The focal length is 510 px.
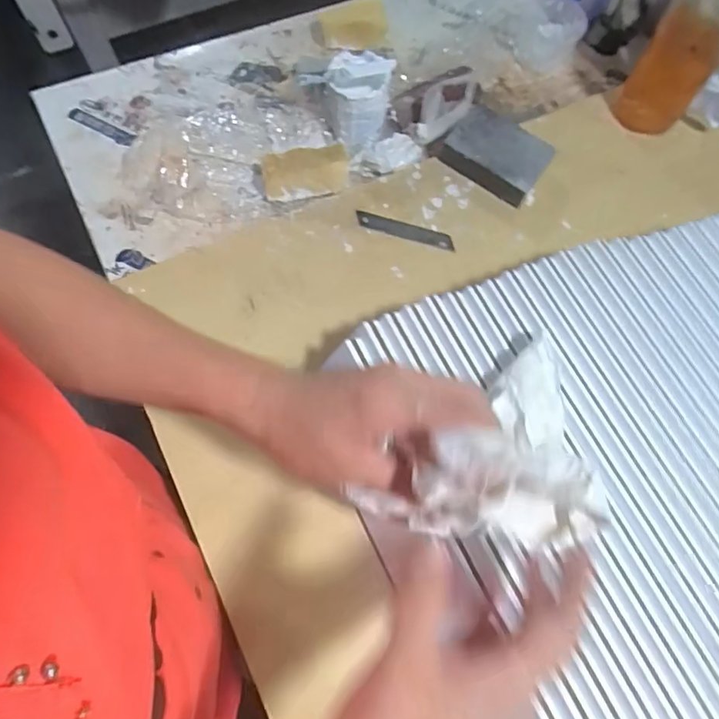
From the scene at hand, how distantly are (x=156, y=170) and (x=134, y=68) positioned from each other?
156mm

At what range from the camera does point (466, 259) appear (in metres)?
0.499

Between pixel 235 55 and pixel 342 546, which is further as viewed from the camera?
pixel 235 55

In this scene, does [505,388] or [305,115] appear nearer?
[505,388]

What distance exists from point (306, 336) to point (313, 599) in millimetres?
215

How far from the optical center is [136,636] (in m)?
0.255

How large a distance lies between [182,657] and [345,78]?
0.510 metres

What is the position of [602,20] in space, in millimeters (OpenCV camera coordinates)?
(293, -409, 612)

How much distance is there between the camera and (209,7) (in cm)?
135.0

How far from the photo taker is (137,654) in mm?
252

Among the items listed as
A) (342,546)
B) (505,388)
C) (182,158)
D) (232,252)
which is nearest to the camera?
(505,388)

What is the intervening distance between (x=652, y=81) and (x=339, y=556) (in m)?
0.537

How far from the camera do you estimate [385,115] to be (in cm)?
53.6

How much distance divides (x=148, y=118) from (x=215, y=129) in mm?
71

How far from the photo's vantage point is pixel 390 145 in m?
0.510

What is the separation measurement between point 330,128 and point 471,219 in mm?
182

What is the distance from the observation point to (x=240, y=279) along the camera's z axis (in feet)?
1.540

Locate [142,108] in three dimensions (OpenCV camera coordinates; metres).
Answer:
(-0.233, -0.269, 0.558)

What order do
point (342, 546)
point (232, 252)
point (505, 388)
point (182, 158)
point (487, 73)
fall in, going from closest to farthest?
point (505, 388), point (342, 546), point (232, 252), point (182, 158), point (487, 73)

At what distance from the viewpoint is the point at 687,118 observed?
0.551 meters

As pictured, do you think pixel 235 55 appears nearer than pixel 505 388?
No

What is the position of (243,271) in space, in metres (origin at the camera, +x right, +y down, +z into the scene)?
(-0.106, -0.081, 0.473)

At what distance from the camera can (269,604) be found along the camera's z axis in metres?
0.374
